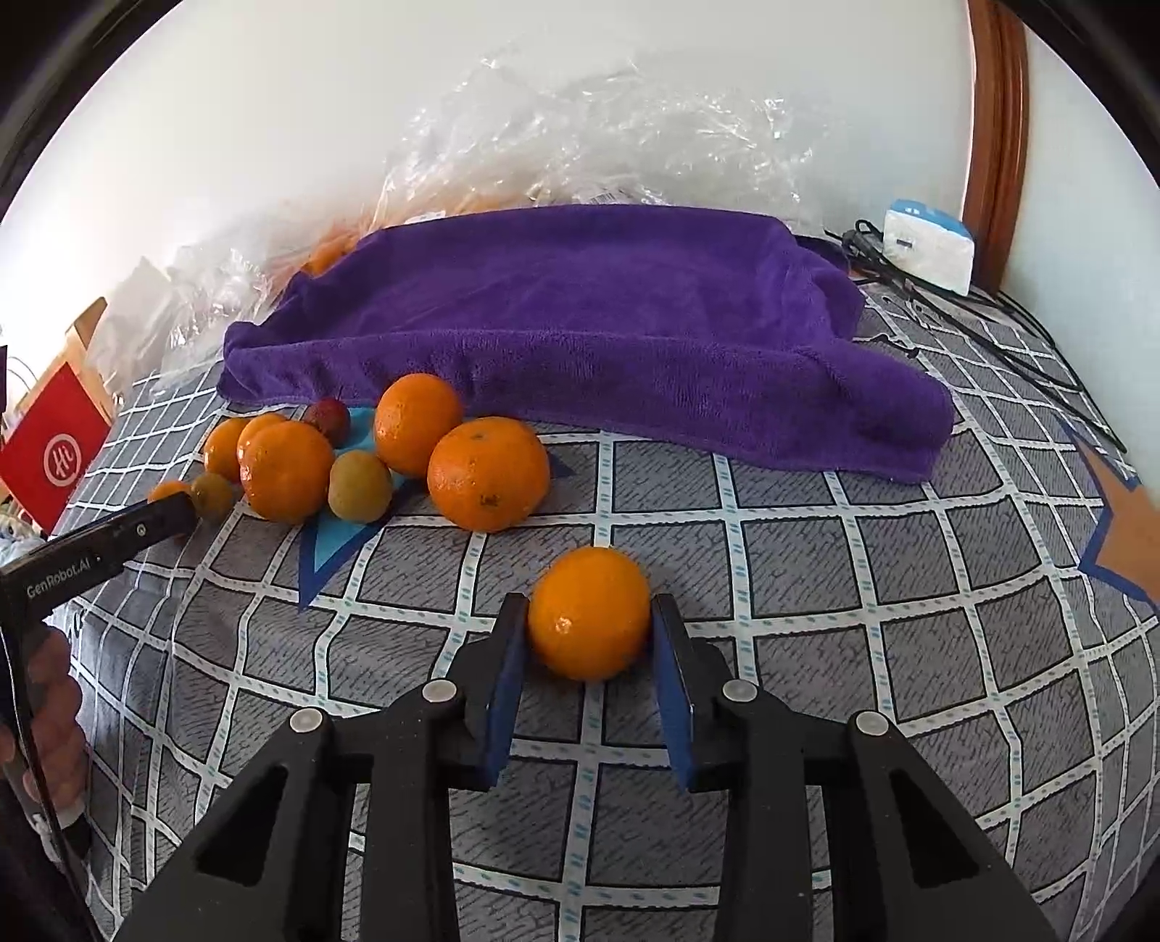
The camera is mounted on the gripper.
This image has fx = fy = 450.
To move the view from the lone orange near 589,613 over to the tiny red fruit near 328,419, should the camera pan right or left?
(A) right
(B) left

(B) left

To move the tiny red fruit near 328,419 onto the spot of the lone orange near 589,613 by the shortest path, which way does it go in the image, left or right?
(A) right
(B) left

(A) right

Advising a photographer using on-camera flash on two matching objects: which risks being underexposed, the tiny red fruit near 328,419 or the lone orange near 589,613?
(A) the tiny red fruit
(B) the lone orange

(A) the tiny red fruit

